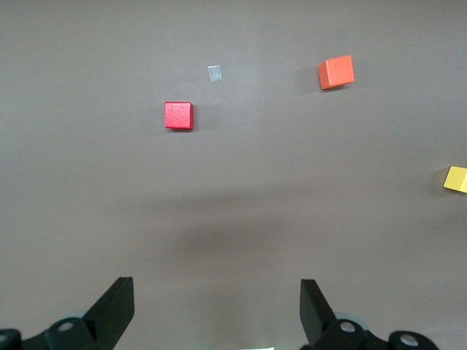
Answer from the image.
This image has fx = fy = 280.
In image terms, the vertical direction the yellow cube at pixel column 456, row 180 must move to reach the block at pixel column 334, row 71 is up.
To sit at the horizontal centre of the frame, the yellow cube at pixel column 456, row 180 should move left.
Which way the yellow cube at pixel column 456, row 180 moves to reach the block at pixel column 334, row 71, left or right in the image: left.
